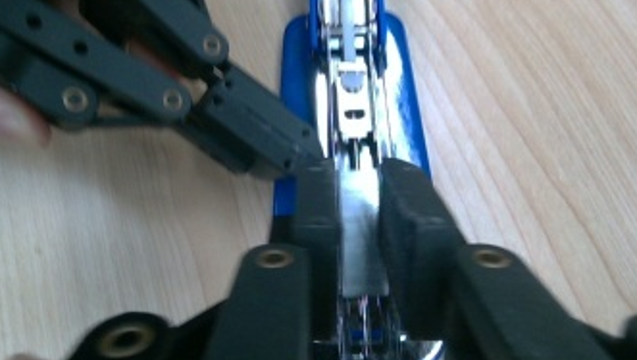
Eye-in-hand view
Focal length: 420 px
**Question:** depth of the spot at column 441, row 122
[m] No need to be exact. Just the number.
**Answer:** 0.16

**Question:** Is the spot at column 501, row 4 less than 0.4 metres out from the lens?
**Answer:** yep

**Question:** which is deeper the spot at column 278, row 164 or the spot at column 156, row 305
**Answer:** spot at column 156, row 305

